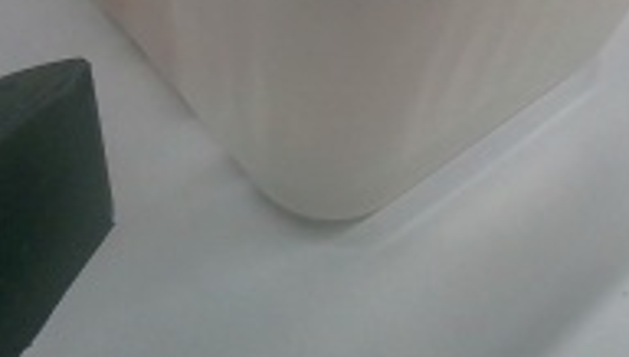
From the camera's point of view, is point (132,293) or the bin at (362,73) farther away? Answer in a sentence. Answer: Point (132,293) is further.
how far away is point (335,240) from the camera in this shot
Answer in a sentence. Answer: Point (335,240) sits about 7.3 in away.
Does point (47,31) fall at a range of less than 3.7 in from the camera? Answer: No
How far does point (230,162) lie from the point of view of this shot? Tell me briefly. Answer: About 7.8 in.
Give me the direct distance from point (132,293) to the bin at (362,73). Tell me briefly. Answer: Around 3.4 in.
